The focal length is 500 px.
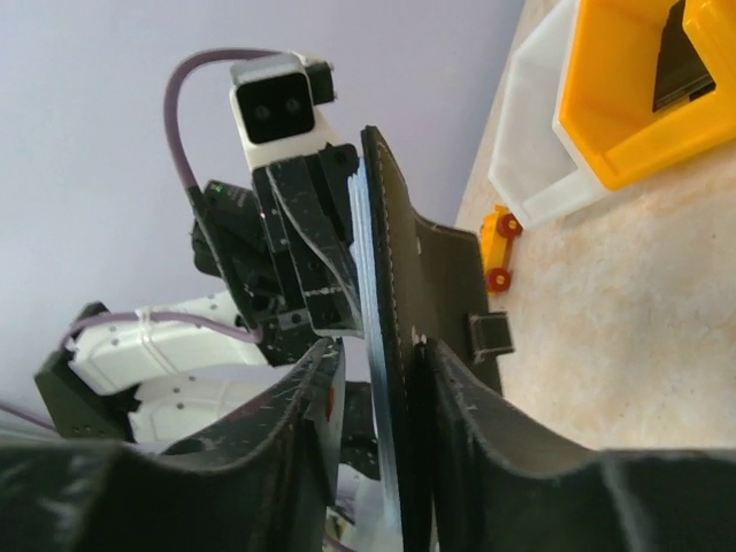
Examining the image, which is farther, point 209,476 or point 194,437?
point 194,437

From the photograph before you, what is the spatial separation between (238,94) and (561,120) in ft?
0.743

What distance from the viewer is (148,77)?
0.759 meters

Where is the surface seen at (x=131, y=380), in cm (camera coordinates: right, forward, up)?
(-21.6, 46.5, -9.6)

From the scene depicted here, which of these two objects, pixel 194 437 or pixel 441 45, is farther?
pixel 441 45

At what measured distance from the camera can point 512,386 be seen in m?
0.476

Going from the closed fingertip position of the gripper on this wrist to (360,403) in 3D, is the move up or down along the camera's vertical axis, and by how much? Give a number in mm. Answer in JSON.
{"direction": "down", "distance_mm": 112}

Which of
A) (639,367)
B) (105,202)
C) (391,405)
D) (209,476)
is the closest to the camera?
(209,476)

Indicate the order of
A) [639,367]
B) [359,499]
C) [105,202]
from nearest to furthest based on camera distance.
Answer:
[639,367], [105,202], [359,499]

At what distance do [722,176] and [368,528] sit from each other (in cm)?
67.7

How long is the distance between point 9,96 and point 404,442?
87.4cm

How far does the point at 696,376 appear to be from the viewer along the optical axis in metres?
0.275

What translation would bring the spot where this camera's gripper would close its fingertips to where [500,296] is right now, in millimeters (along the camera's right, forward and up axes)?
(146, 406, -1)

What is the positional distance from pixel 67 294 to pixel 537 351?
70.3cm

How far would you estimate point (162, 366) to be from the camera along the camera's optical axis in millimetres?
456

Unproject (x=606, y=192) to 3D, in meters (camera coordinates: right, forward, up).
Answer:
(0.180, 0.364, 0.063)

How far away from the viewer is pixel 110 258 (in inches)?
30.84

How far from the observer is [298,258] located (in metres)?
0.286

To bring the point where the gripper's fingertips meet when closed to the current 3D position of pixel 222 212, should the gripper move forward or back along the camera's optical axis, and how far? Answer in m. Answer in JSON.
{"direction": "forward", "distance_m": 0.208}

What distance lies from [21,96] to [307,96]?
0.670 meters

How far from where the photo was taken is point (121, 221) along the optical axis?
0.779 meters

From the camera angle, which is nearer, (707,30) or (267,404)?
(267,404)

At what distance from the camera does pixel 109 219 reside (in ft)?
2.548

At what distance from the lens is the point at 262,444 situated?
75 millimetres

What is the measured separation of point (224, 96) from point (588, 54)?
0.574 meters

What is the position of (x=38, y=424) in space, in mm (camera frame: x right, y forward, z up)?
(-516, 799, -234)

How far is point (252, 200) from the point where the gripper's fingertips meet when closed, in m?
0.244
